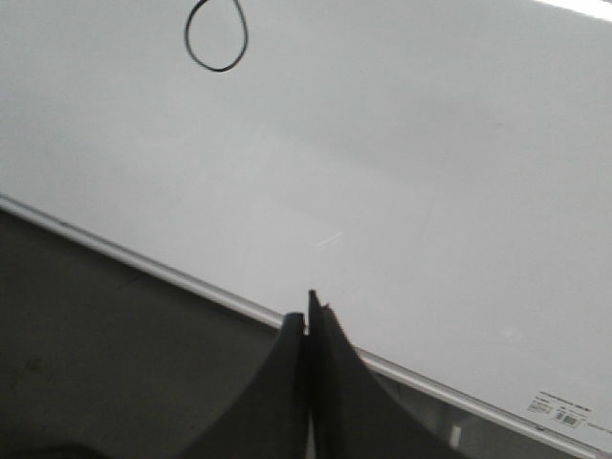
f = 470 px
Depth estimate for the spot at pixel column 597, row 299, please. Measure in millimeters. 380
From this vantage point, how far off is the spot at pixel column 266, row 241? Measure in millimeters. 455
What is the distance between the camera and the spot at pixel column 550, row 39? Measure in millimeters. 316
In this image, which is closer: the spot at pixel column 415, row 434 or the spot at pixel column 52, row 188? spot at pixel column 415, row 434
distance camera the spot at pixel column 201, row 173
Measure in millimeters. 446
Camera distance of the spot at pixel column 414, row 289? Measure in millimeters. 427
